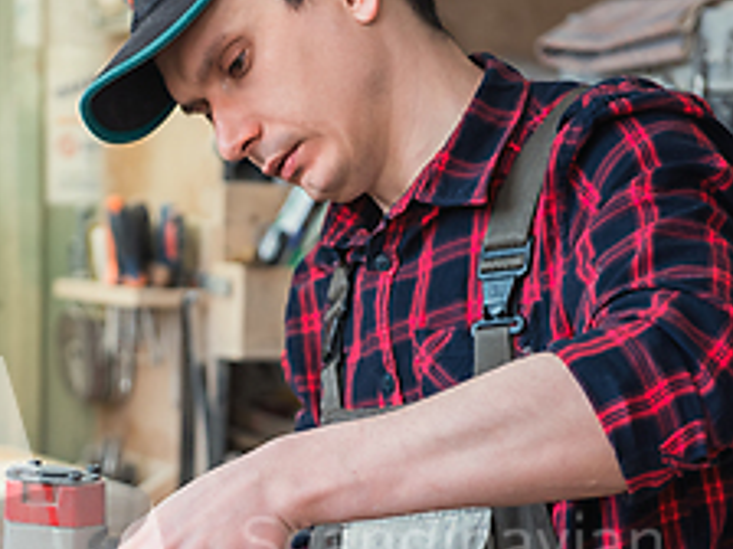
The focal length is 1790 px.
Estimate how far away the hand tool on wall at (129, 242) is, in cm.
362.7
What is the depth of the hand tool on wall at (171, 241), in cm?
360.4
